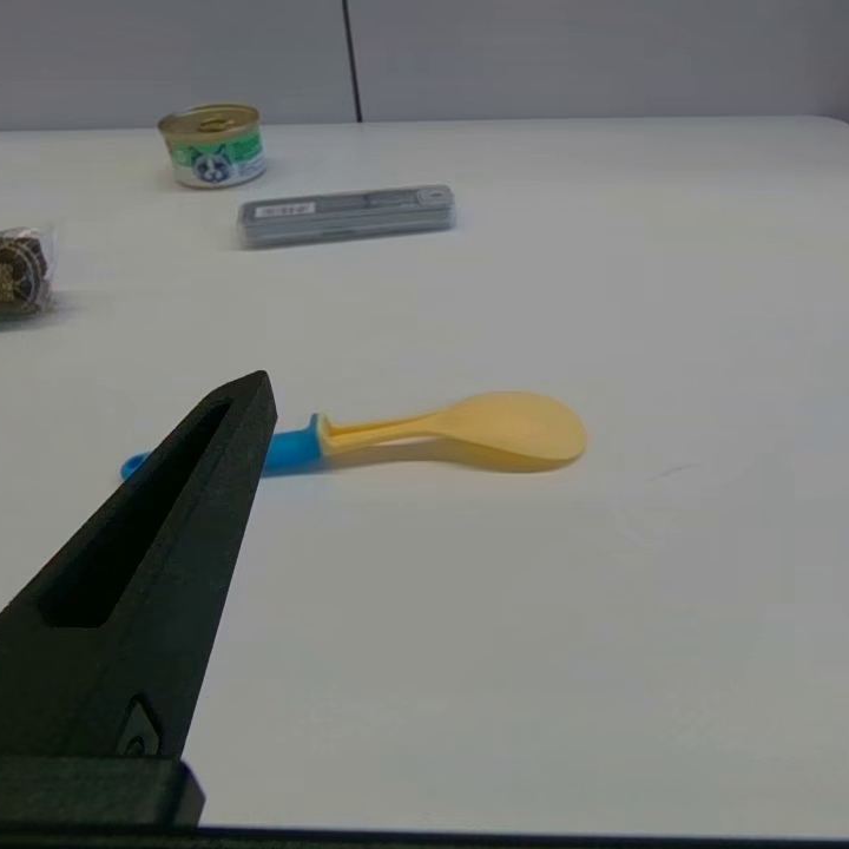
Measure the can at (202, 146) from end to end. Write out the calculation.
True span ~ 6.7 cm
Edges: (169, 151), (259, 140)
Span in the image = sqrt((259 - 169)**2 + (151 - 140)**2) = 91 px
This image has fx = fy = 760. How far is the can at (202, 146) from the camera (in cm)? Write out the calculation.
Distance = focal length * true span / span in the image = 760 * 6.7 / 91 = 56.0 cm
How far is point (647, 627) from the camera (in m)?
0.278
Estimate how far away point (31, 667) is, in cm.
7.3
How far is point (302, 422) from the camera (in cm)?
36.9
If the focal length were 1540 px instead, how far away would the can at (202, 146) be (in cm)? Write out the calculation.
Distance = focal length * true span / span in the image = 1540 * 6.7 / 91 = 113.4 cm
